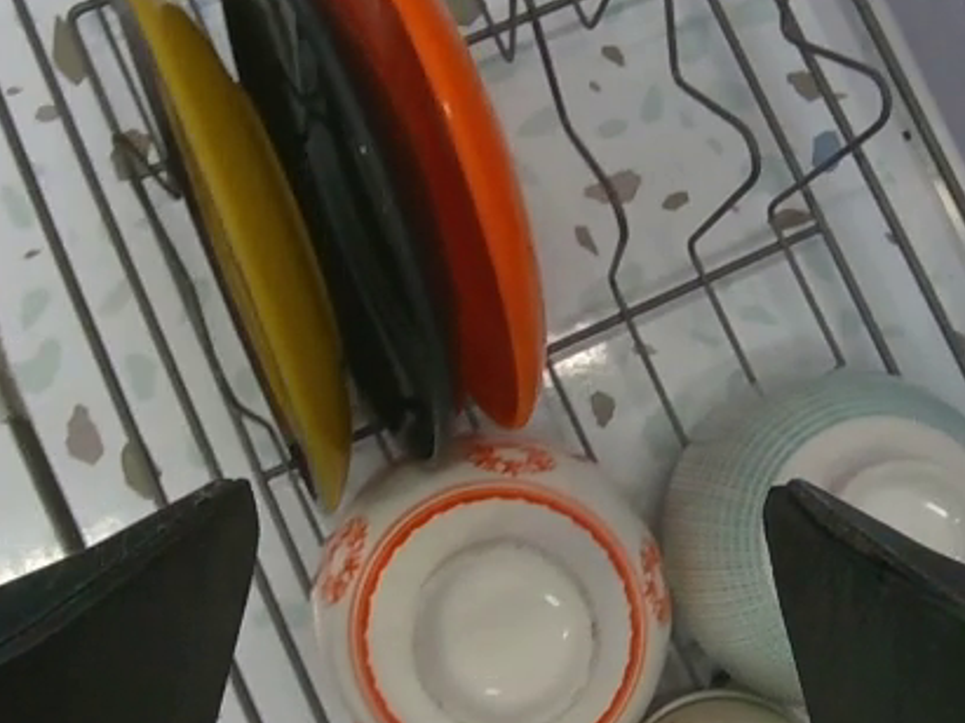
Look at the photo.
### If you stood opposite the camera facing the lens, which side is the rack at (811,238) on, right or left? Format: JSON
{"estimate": "left"}

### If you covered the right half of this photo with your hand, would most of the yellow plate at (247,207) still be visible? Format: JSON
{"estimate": "yes"}

